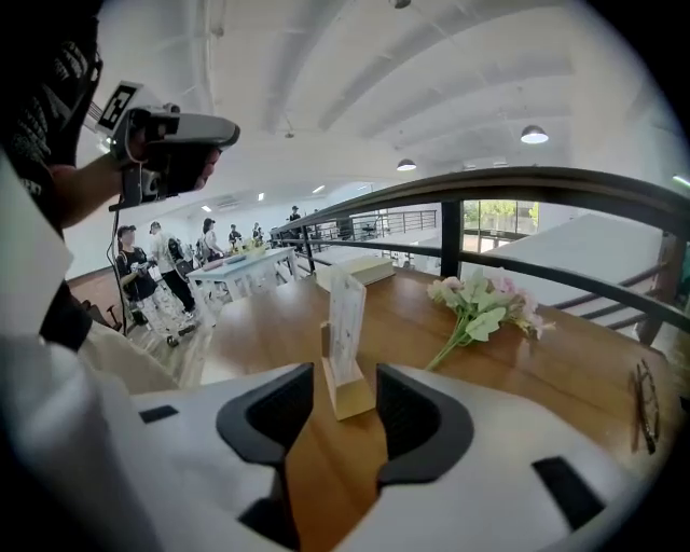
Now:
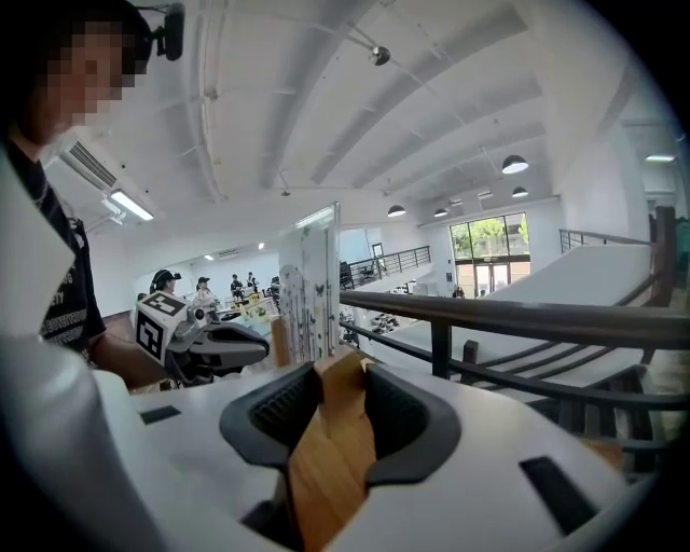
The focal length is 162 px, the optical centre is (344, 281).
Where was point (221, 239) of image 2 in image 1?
[219, 185]
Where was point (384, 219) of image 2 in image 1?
[392, 173]
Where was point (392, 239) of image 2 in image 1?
hidden
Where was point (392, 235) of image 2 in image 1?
hidden
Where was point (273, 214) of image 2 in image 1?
[275, 159]
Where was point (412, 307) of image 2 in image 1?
[420, 187]
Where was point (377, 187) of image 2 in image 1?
[388, 139]
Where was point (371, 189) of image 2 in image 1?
[381, 141]
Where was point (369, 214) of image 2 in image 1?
[377, 167]
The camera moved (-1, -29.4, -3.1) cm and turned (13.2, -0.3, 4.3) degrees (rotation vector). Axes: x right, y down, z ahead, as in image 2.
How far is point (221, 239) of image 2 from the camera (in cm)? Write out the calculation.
Same point in image 1: (219, 185)
Lens distortion: too large to triangulate
Estimated depth ≈ 351.5 cm
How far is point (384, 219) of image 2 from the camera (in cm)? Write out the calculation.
Same point in image 1: (392, 173)
Lens distortion: too large to triangulate
Estimated depth ≈ 559.9 cm
